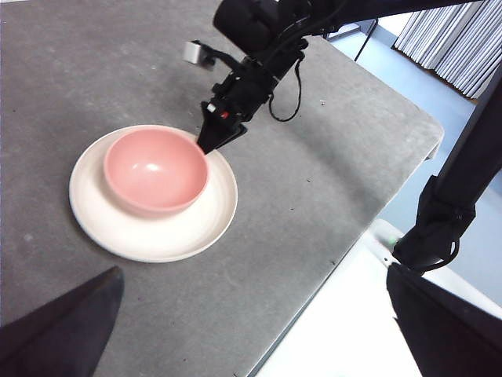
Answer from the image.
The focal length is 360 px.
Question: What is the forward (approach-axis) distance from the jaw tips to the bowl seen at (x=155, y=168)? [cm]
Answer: Around 39.0cm to go.

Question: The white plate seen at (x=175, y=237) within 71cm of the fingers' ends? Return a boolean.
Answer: true

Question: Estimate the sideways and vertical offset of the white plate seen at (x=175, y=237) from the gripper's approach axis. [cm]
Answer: Move 11.0cm to the left and 15.6cm down.

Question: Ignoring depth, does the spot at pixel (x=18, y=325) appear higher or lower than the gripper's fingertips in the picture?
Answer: In the picture, the spot at pixel (x=18, y=325) appears lower than the gripper's fingertips.

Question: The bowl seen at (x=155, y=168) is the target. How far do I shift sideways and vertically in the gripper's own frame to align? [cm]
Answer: The gripper should go 14.8cm to the left and 8.2cm down.

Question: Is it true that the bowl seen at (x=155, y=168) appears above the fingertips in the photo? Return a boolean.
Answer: True.

